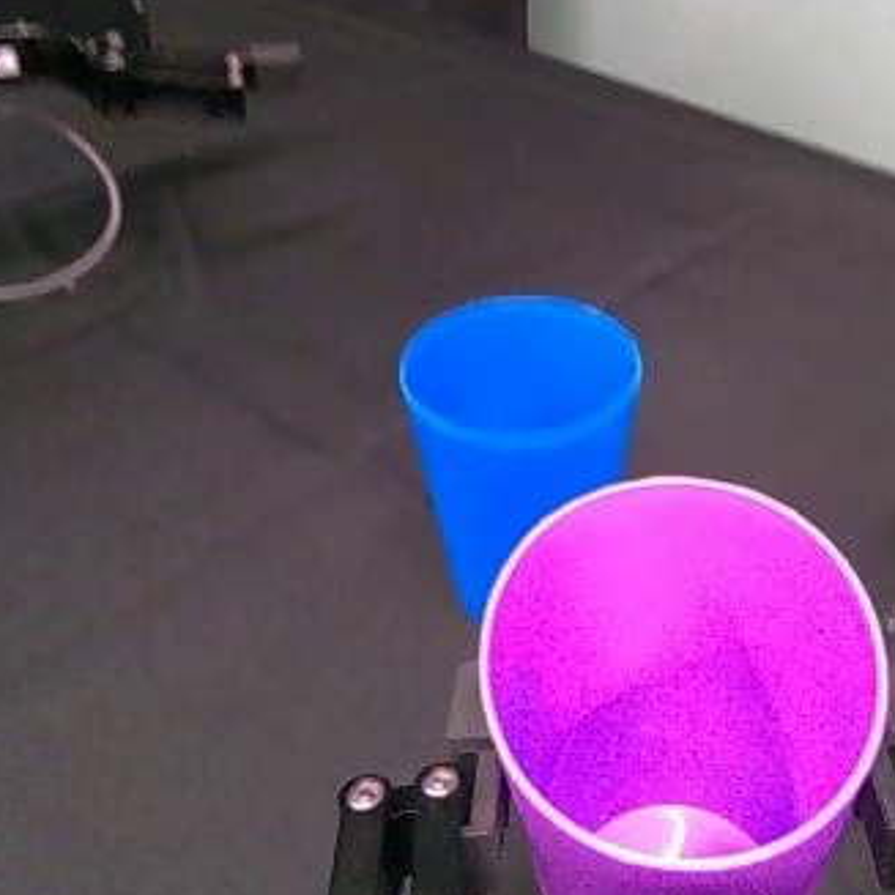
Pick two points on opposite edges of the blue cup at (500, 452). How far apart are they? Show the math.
Real size ≈ 5.5 cm
Opposite edges: (426, 472), (630, 418)
Size in pixels = √((630 − 426)² + (472 − 418)²) = 211 px
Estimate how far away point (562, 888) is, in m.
0.16
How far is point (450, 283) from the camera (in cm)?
47.6
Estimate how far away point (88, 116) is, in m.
0.62
